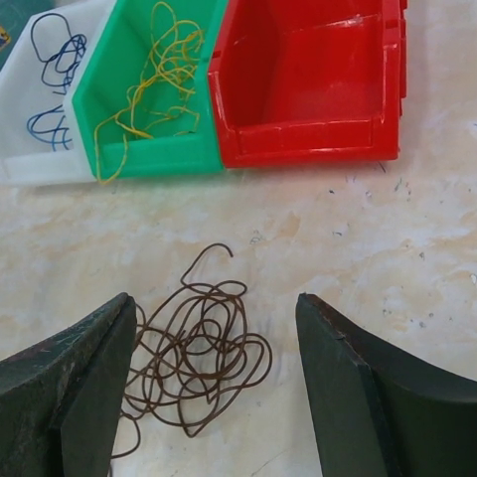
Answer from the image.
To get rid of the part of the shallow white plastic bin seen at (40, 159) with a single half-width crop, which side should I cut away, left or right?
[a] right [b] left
b
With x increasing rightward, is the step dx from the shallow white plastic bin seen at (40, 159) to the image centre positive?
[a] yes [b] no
a
